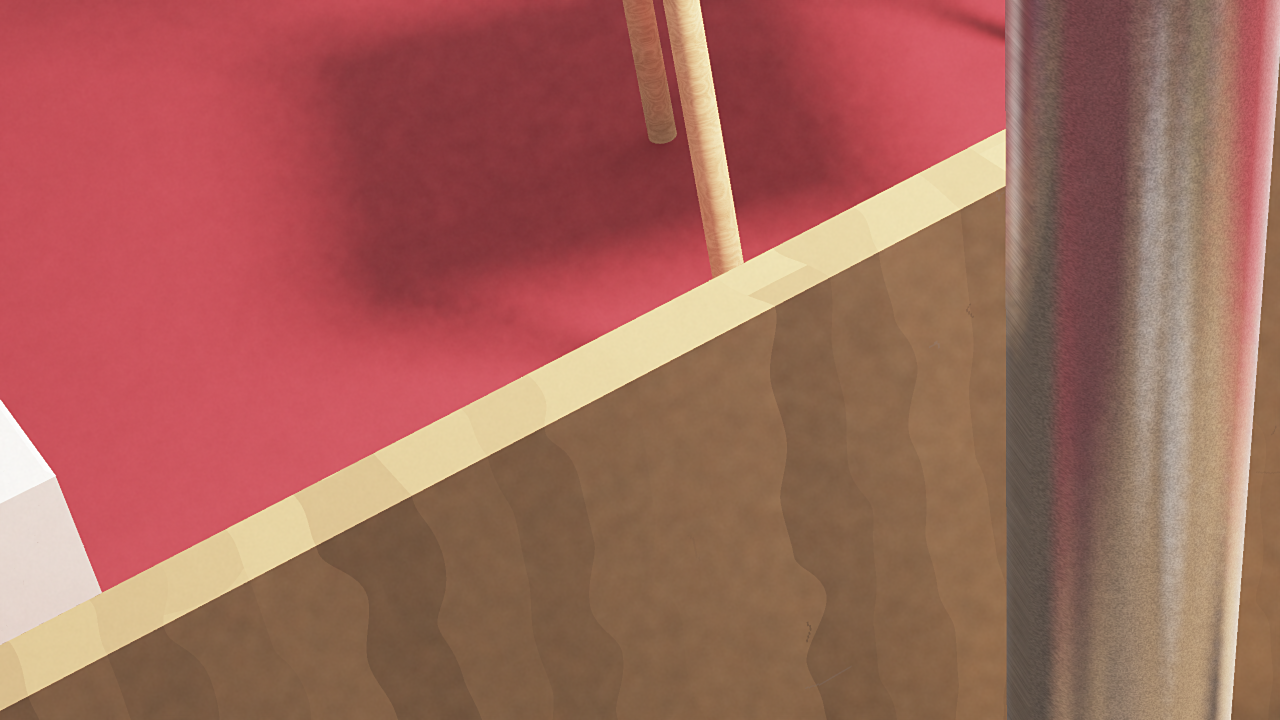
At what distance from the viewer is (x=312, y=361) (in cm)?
242.3

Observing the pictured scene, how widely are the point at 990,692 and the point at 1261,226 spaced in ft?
1.039

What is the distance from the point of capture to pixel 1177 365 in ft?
1.628

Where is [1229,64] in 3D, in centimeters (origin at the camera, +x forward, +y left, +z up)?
(45.8, -10.1, 5.1)

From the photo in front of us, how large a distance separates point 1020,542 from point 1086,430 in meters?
0.043

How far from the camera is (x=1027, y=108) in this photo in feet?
1.558

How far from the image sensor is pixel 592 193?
2557mm

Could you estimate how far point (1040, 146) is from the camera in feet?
1.563

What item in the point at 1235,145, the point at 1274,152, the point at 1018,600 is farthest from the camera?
the point at 1274,152

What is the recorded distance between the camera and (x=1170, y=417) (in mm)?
504

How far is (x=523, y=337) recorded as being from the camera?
2.401 metres

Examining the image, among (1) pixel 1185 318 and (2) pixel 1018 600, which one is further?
(2) pixel 1018 600

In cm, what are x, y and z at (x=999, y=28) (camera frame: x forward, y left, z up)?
(266.6, -35.9, 33.1)

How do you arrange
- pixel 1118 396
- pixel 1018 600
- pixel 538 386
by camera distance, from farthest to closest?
pixel 538 386 → pixel 1018 600 → pixel 1118 396

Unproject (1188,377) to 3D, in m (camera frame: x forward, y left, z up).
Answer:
(0.498, -0.102, -0.003)

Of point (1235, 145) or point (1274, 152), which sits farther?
point (1274, 152)

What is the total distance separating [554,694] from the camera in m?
0.685

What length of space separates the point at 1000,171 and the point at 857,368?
0.063 meters

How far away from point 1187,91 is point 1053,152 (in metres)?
0.028

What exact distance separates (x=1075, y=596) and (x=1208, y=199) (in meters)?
0.100

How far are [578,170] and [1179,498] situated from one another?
2.090 meters

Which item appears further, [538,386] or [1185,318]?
[538,386]

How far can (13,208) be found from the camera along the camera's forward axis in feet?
8.852
